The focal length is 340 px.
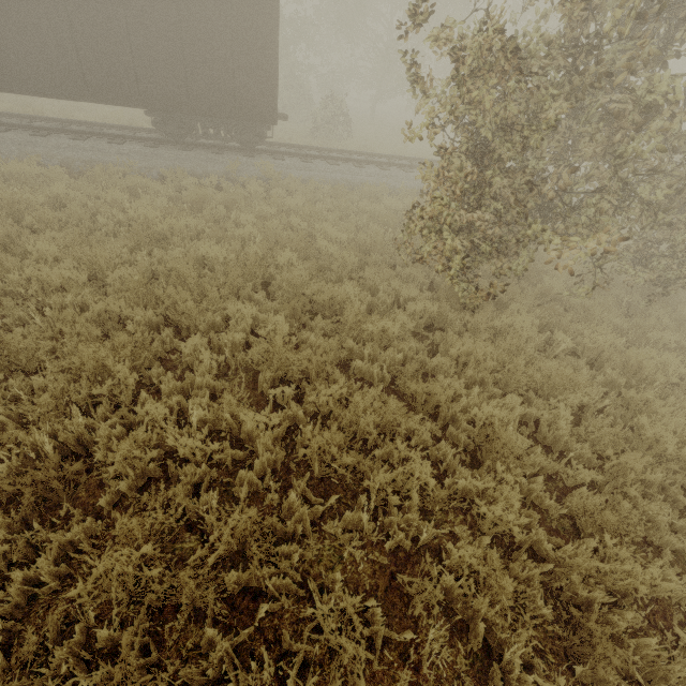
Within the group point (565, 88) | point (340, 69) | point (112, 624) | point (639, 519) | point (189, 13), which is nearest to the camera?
point (112, 624)

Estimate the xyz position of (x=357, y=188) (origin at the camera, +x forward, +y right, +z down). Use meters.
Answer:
(12.16, 0.51, -5.49)

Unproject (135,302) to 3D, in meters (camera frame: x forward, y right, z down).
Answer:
(5.34, -3.23, -0.63)

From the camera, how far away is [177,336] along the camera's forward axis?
5.36 metres

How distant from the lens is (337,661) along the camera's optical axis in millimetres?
2660

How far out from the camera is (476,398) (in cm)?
457

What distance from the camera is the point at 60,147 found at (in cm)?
1038

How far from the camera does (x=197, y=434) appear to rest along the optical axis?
3559mm

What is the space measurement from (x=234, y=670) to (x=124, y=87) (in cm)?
1338

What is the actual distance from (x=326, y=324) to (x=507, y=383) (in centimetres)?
301

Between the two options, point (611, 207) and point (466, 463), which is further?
point (611, 207)

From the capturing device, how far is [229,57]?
393 inches

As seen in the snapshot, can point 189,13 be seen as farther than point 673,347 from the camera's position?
Yes

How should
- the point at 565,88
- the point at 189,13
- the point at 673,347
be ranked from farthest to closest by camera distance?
1. the point at 189,13
2. the point at 673,347
3. the point at 565,88

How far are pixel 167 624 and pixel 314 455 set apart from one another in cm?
175

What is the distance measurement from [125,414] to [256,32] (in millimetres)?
11335

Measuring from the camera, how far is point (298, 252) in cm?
759

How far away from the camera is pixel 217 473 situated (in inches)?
147

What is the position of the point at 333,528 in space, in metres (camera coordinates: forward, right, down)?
(3.32, -0.09, 1.80)

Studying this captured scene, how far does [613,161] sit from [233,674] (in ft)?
24.6

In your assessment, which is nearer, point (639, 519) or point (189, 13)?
point (639, 519)

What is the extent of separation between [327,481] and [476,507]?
1.59 meters

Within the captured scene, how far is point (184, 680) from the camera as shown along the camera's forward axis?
231cm
